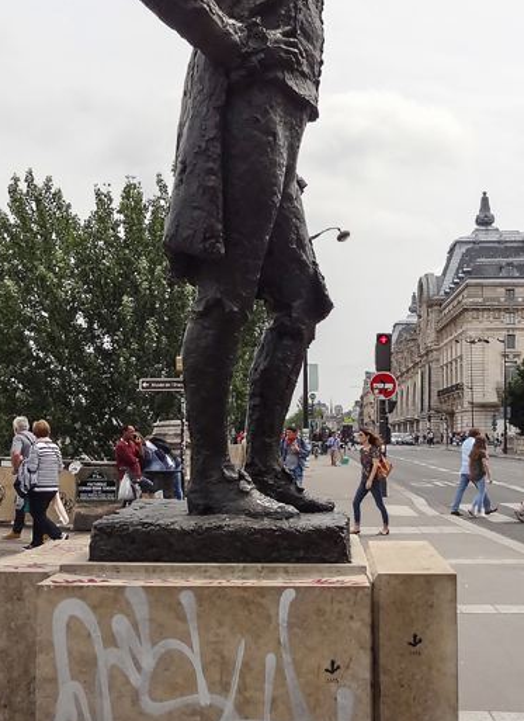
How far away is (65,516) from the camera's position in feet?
51.3

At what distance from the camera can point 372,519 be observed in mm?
18525

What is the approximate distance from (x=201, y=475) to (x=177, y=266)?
2.61 ft

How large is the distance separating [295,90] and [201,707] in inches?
85.5

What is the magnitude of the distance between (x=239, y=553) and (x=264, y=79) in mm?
1692

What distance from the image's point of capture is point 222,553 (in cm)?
370

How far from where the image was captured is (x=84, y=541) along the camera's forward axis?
4.49 m

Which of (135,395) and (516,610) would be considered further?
(135,395)

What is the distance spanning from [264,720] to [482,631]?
15.9 ft

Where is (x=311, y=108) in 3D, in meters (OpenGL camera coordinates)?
(0.19, 0.96, -4.05)

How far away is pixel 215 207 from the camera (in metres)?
3.79

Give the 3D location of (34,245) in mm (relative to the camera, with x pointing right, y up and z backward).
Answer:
(-5984, 3032, -27535)

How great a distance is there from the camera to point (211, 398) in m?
4.01

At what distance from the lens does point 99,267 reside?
27137mm

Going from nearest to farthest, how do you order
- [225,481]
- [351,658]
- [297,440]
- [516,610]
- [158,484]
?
[351,658] < [225,481] < [516,610] < [158,484] < [297,440]

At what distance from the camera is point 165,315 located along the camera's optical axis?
27115 mm

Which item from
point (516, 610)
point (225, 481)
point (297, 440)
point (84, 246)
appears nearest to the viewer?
point (225, 481)

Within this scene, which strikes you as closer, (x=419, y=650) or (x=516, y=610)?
(x=419, y=650)

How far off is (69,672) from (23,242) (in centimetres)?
2528

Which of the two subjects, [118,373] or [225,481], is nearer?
[225,481]

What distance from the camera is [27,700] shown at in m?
3.77

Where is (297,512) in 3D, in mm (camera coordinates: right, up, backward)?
(128, -561, -3968)

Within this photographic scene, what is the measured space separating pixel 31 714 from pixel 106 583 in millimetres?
752
